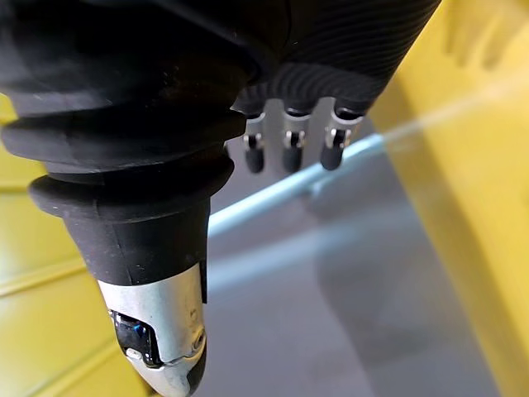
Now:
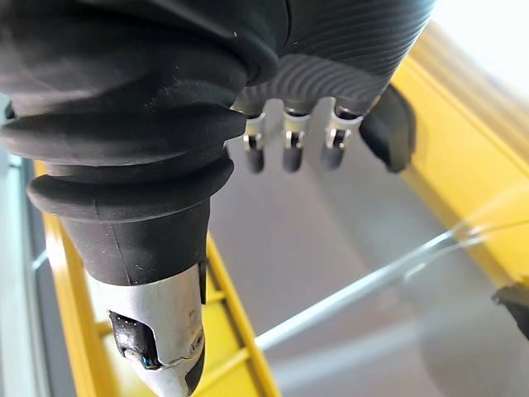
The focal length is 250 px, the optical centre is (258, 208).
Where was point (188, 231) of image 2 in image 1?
on the gripper
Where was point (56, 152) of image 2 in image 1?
on the gripper
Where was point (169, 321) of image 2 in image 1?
on the gripper
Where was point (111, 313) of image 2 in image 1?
on the gripper
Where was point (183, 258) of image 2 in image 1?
on the gripper
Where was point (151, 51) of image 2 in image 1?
on the gripper
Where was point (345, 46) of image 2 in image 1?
on the gripper
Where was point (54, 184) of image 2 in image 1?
on the gripper
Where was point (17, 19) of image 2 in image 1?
on the gripper
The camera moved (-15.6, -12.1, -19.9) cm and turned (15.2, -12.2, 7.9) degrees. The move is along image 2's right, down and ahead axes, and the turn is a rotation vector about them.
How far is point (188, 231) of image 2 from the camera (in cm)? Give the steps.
Same point in image 1: it moves with the camera, so can't triangulate
Estimated depth ~ 7.2 cm
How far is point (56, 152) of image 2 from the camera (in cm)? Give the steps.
Same point in image 1: it moves with the camera, so can't triangulate
Estimated depth ~ 4.8 cm
